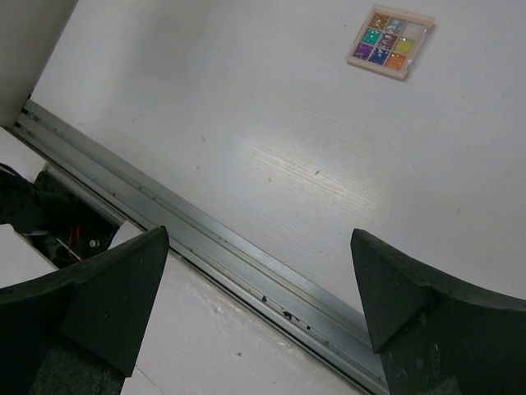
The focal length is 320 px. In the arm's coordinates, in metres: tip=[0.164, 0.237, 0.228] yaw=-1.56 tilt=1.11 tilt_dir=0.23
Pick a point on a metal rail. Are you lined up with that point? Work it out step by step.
Metal rail: pixel (309, 316)
Where the gripper would land if it went straight down: (344, 250)
Offset right in the image ~ -0.042 m
Offset up in the image ~ -0.072 m
Image right, in the arm's axes = (cos(yaw), sin(yaw)) = (cos(-1.56), sin(-1.56)) = (0.011, -1.000)
Image up, in the arm's axes = (-sin(yaw), cos(yaw)) = (1.000, 0.011)
Move = offset right * image right + offset up * image up = -0.042 * (0.011, -1.000) + (-0.072) * (1.000, 0.011) = (-0.072, 0.041) m
New position = tip + move = (0.164, 0.237) + (-0.072, 0.041) = (0.092, 0.278) m
Distance to move = sqrt((-0.072)**2 + 0.041**2) = 0.083 m
Lined up (within 0.02 m)? 0.083 >= 0.02, so no
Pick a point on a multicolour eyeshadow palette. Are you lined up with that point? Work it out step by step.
Multicolour eyeshadow palette: pixel (389, 40)
Where the gripper would land if it went straight down: (344, 250)
Offset right in the image ~ 0.060 m
Offset up in the image ~ 0.225 m
Image right, in the arm's axes = (cos(yaw), sin(yaw)) = (cos(-1.56), sin(-1.56)) = (0.011, -1.000)
Image up, in the arm's axes = (-sin(yaw), cos(yaw)) = (1.000, 0.011)
Move = offset right * image right + offset up * image up = 0.060 * (0.011, -1.000) + 0.225 * (1.000, 0.011) = (0.226, -0.058) m
New position = tip + move = (0.164, 0.237) + (0.226, -0.058) = (0.390, 0.179) m
Distance to move = sqrt(0.226**2 + (-0.058)**2) = 0.233 m
Lined up (within 0.02 m)? 0.233 >= 0.02, so no
